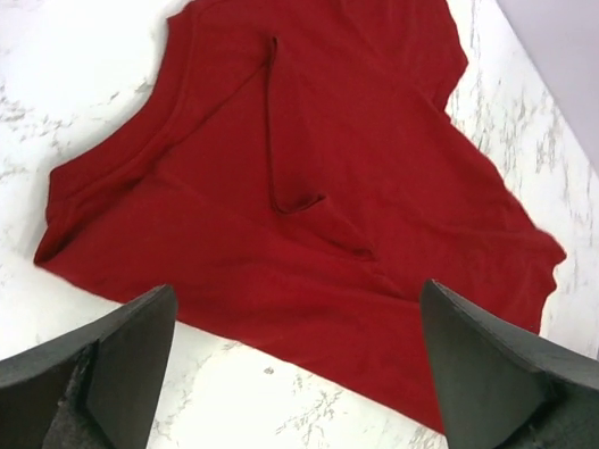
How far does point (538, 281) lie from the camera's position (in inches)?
26.01

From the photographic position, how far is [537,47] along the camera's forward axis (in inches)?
25.58

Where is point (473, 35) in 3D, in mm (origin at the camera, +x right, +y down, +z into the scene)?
(222, -241, 572)

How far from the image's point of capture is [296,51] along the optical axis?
39.2 centimetres

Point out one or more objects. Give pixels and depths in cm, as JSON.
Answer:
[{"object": "red t-shirt", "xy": [305, 180], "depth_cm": 39.3}]

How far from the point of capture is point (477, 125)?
57.4cm

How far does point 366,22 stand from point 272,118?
164 mm

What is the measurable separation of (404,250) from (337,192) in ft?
0.36

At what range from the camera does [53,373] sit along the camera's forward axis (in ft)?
0.25

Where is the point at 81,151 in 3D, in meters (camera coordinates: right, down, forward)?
(-0.141, -0.047, 0.288)

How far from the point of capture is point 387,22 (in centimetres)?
46.6

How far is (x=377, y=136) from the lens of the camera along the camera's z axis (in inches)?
17.90

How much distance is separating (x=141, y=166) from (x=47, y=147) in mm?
57

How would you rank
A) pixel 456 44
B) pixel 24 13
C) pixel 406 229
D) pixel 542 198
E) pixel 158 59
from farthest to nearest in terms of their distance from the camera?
pixel 542 198
pixel 456 44
pixel 406 229
pixel 158 59
pixel 24 13

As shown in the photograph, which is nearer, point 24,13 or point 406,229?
point 24,13

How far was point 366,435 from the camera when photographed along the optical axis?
1.443ft

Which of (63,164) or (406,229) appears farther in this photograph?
(406,229)

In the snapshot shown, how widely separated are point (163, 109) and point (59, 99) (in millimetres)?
65
